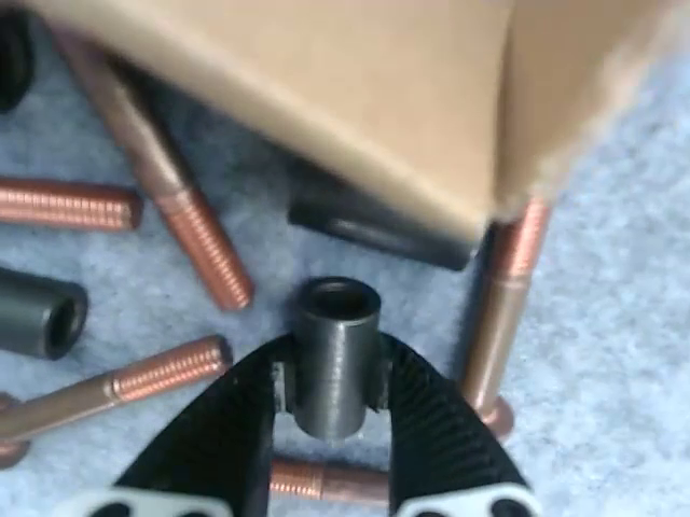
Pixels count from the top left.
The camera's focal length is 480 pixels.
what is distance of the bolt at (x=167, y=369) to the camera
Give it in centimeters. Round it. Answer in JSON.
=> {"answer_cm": 10}
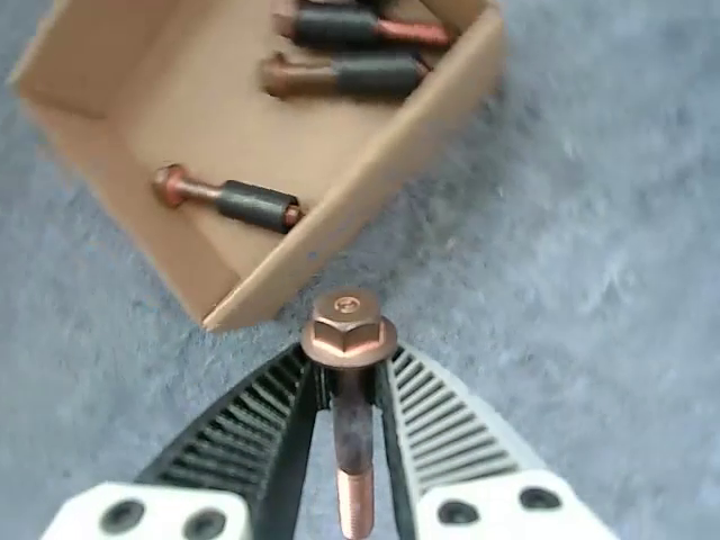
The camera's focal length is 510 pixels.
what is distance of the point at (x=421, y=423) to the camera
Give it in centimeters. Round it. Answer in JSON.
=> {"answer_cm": 9}
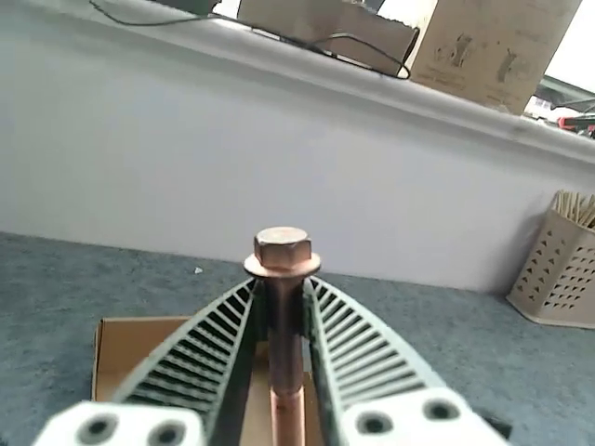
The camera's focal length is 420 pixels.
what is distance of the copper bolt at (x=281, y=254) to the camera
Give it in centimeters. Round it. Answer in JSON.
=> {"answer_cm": 12}
